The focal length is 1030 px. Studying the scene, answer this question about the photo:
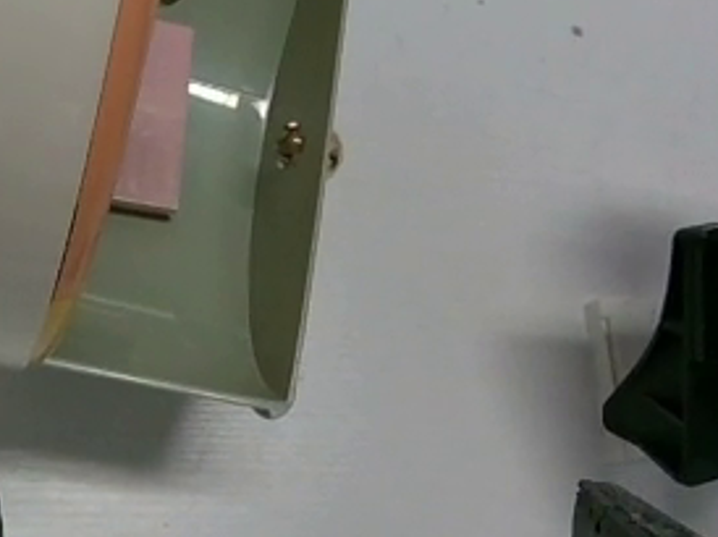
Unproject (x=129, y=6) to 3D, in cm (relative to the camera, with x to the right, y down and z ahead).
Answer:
(-3.9, -4.4, 17.9)

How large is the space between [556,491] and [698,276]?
13.2 cm

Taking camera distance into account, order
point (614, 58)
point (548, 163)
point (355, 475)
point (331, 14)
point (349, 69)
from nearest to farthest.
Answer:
point (331, 14)
point (355, 475)
point (349, 69)
point (548, 163)
point (614, 58)

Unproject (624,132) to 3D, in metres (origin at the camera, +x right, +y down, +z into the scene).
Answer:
(0.133, -0.067, 0.534)

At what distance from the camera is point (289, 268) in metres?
0.358

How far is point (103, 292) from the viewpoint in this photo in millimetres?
402

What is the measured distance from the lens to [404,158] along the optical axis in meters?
0.476

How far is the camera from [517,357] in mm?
473

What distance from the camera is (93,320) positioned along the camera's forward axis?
38.3 cm

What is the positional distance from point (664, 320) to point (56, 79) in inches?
11.46

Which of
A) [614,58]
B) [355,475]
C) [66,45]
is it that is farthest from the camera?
[614,58]

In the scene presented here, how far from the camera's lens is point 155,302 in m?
0.410

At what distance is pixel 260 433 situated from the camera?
1.357 ft

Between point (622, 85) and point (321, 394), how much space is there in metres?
0.236

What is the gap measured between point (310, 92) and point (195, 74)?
0.274 feet

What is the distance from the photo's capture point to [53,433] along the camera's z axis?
1.247ft

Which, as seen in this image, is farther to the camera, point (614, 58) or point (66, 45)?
point (614, 58)

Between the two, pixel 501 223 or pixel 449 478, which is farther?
pixel 501 223

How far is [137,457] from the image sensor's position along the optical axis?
0.390 meters

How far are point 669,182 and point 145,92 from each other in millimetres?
269

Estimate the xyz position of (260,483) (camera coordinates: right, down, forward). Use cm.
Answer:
(-4.0, 8.7, 40.7)

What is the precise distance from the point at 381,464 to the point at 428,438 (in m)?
0.026

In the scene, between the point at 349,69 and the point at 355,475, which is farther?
the point at 349,69
